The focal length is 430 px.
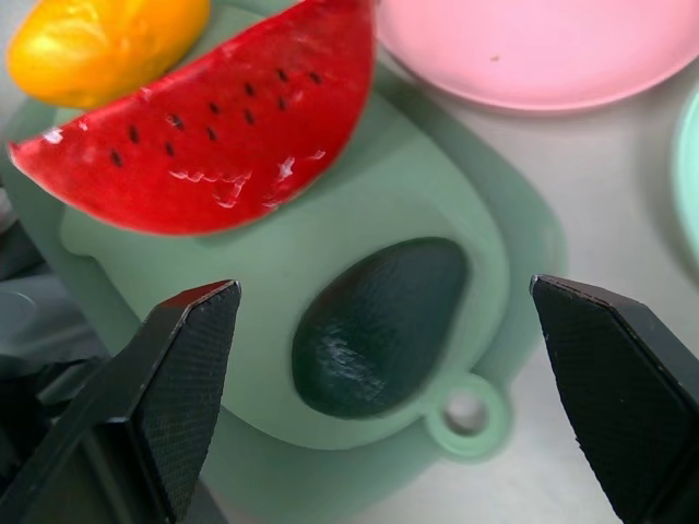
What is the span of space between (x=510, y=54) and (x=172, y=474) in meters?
0.248

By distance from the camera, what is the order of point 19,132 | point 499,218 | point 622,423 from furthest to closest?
point 19,132, point 499,218, point 622,423

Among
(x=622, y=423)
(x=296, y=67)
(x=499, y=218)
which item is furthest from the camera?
(x=499, y=218)

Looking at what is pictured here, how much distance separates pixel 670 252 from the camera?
0.189 metres

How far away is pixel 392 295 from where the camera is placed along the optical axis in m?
0.166

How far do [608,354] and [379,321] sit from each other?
0.094m

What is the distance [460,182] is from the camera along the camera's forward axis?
0.212 m

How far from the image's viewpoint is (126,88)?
22.1 centimetres

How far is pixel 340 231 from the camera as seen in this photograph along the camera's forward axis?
8.40 inches

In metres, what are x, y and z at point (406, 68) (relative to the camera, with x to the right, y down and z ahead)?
(0.034, -0.106, 0.235)

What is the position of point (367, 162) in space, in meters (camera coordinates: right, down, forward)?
(0.012, -0.051, 0.223)

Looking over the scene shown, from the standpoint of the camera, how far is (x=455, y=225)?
0.674ft

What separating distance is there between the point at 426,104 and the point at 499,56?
0.160ft

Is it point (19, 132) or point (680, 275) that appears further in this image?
point (19, 132)

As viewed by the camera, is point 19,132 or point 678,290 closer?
point 678,290

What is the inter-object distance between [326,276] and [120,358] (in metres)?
0.145

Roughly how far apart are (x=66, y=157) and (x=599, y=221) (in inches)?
8.74

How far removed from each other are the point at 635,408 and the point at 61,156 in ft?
0.580

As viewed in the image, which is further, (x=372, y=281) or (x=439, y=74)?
(x=439, y=74)

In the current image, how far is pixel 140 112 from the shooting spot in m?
0.152

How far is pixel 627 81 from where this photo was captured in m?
0.203

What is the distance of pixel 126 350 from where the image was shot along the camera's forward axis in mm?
65

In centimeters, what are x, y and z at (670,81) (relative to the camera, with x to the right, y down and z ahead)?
(15.8, -8.7, 20.6)
